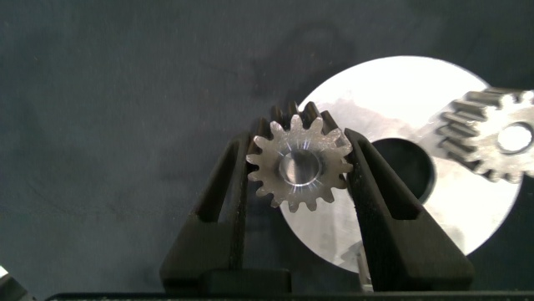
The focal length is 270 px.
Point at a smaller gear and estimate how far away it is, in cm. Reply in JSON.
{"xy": [488, 130], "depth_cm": 11.7}
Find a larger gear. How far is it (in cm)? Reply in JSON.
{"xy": [301, 162], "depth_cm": 10.3}
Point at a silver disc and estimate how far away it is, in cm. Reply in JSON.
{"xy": [386, 99], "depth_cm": 14.3}
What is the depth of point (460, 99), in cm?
13.6
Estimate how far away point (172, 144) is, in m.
0.184
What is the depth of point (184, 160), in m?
0.185
